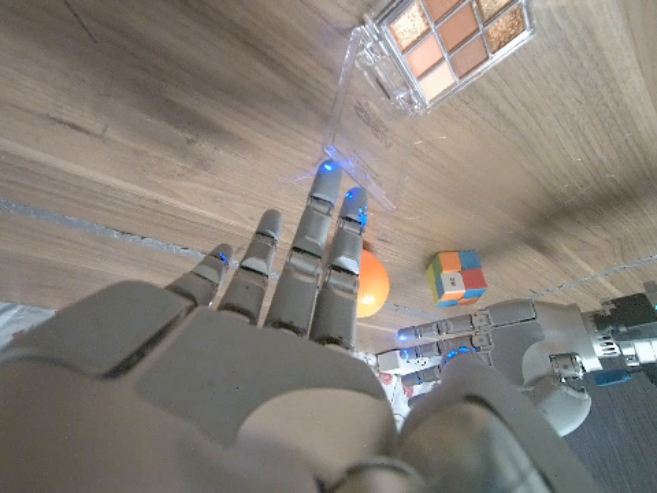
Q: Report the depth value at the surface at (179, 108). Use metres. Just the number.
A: 0.199
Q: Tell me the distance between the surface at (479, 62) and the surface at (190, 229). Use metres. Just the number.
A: 0.274
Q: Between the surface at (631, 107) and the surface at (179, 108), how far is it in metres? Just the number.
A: 0.321
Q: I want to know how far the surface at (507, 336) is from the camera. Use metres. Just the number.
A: 0.356
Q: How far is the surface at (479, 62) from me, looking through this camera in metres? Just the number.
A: 0.187
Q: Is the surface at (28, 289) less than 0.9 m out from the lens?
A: Yes.
